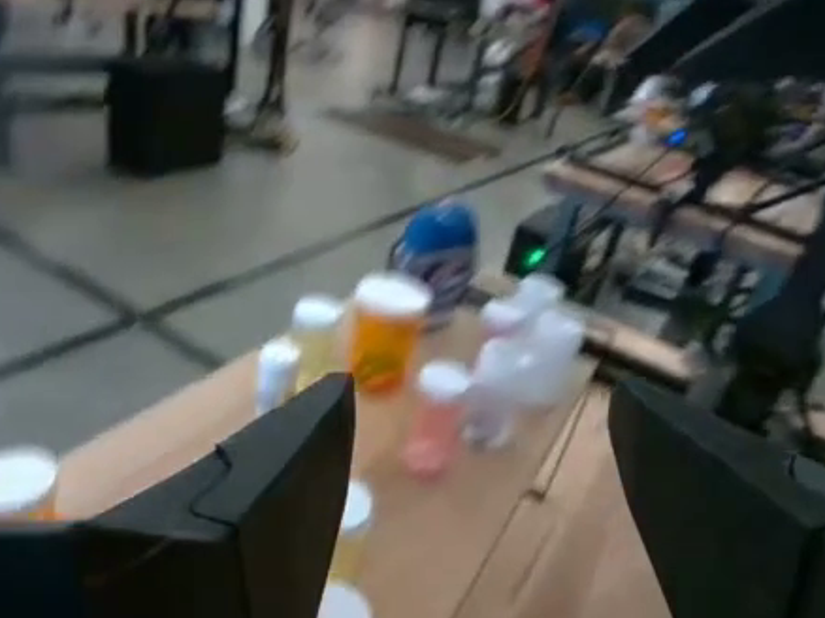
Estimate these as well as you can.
TCP to the white cap near [14, 475] along tool axis	79 mm
end effector aim correction toward the white cap near [14, 475]	158 mm to the left / 74 mm down
the pale yellow bottle near [319, 309] offset left or right of the gripper	80 mm to the left
the pale yellow bottle near [319, 309] approach depth from the gripper tips	231 mm
